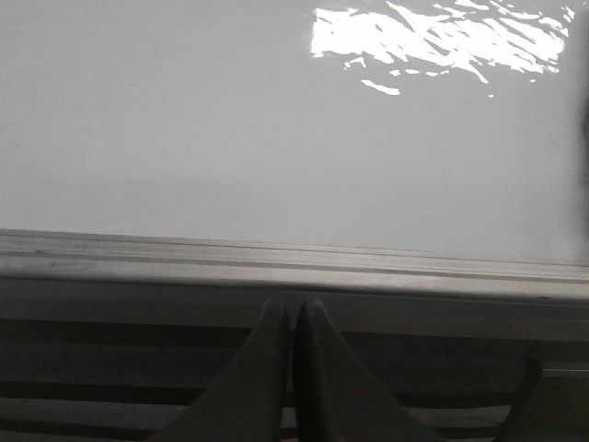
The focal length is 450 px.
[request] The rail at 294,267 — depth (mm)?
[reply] ~202 millimetres.
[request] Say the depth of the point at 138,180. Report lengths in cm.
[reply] ~20.1 centimetres.
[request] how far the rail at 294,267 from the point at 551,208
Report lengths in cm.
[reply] ~12.3 centimetres.
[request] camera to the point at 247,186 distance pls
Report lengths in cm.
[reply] ~20.4 centimetres.
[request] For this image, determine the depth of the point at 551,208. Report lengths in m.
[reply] ~0.214 metres.
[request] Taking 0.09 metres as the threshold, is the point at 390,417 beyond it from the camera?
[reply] No.
